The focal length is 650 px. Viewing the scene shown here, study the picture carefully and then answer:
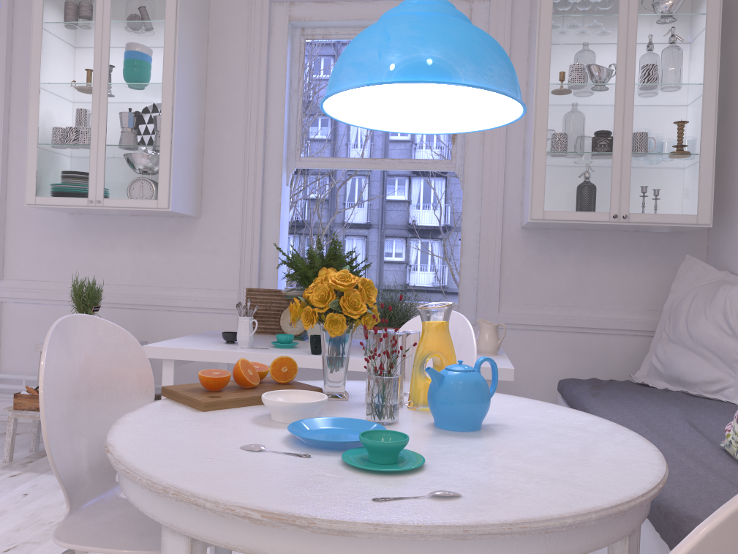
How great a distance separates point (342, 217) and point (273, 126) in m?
3.32

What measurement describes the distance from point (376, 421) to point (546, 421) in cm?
42

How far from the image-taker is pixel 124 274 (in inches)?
149

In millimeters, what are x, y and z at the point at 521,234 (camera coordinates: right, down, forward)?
(817, -227, 3468)

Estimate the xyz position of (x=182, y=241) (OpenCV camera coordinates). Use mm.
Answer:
(-1074, -202, 3732)

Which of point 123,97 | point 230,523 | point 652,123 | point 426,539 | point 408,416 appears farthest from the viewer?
point 123,97

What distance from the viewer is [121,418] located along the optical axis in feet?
4.52

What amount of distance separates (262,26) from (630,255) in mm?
2374

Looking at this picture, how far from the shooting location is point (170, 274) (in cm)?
374

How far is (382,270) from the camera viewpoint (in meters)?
6.94

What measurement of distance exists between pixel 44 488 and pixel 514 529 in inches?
97.1

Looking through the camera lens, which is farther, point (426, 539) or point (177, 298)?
point (177, 298)

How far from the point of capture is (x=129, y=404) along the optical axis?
5.14 feet

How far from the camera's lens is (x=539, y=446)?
51.2 inches

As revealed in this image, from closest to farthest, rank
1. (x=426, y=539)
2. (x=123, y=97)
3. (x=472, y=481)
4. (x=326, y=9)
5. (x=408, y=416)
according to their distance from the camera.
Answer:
1. (x=426, y=539)
2. (x=472, y=481)
3. (x=408, y=416)
4. (x=123, y=97)
5. (x=326, y=9)

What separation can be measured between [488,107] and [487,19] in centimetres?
183

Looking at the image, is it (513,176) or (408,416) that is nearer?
(408,416)

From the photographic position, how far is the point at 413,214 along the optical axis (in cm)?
689

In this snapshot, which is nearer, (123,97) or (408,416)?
(408,416)

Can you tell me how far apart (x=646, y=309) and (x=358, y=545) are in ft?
9.50

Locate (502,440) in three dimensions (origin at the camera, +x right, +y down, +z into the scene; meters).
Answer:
(0.27, 0.34, 1.33)

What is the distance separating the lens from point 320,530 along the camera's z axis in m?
0.87

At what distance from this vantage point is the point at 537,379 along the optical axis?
3.46 m
